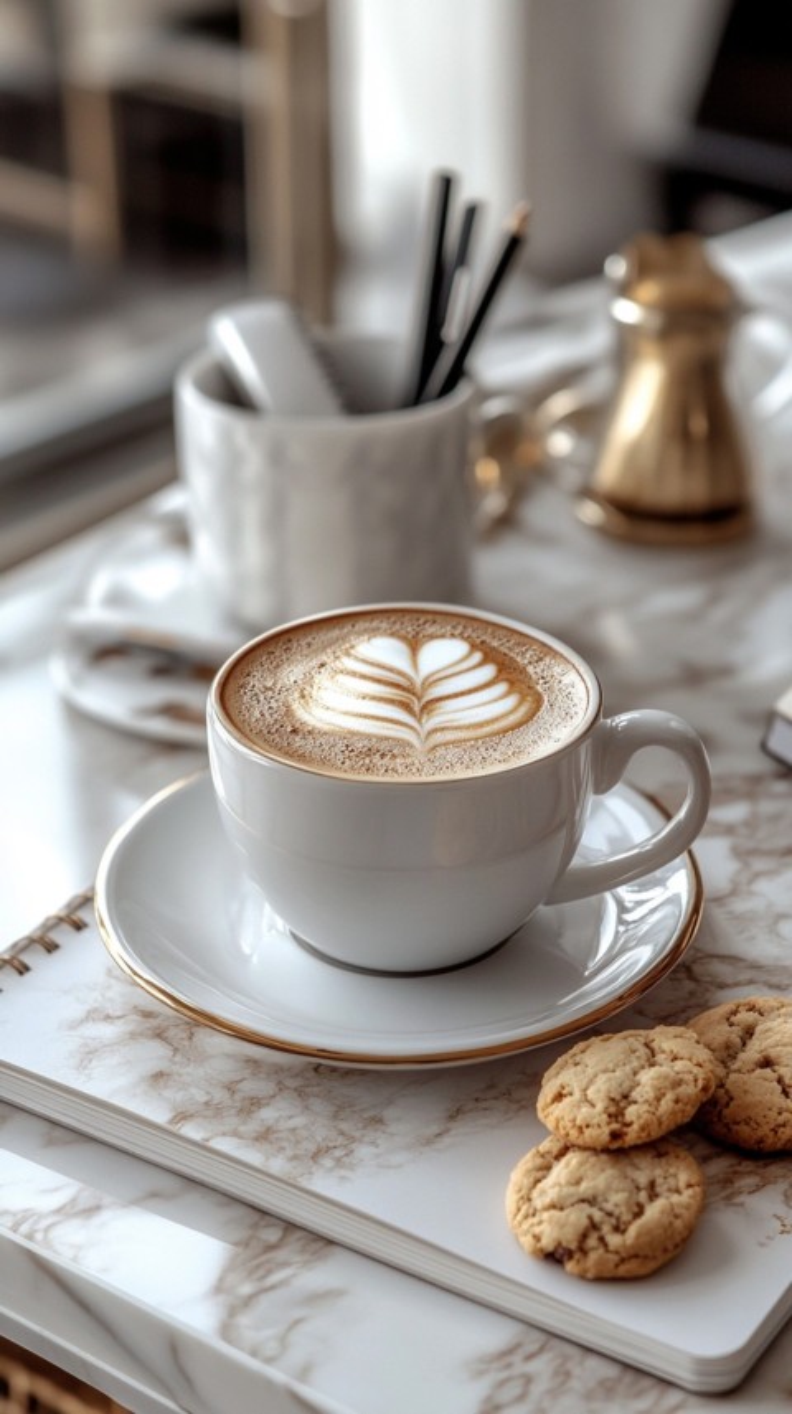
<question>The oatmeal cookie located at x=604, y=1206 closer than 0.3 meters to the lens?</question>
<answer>no</answer>
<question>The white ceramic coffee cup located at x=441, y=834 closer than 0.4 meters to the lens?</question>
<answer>no</answer>
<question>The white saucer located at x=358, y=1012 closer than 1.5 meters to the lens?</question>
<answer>yes</answer>
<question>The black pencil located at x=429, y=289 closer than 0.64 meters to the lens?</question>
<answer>no</answer>
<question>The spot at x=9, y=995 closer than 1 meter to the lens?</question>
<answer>yes</answer>
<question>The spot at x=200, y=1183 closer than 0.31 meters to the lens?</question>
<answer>no</answer>
